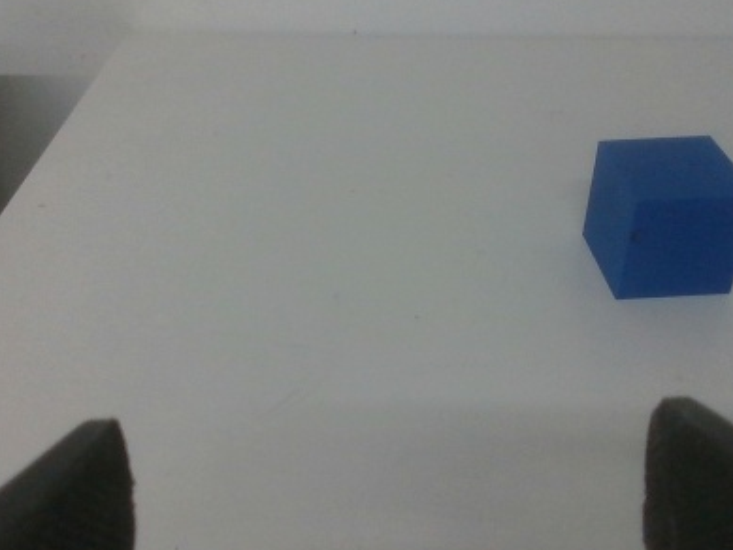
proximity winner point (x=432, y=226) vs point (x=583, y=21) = Point (x=432, y=226)
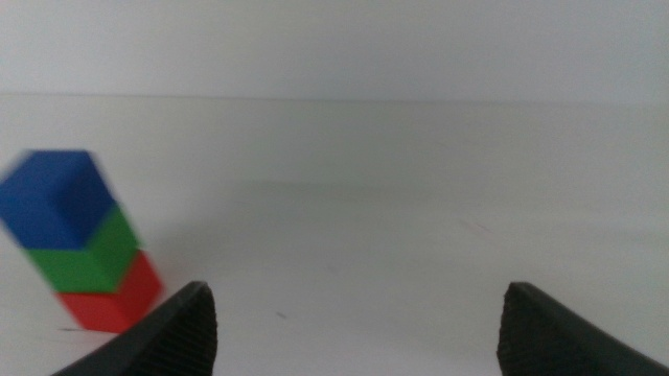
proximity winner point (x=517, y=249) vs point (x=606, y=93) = Point (x=517, y=249)
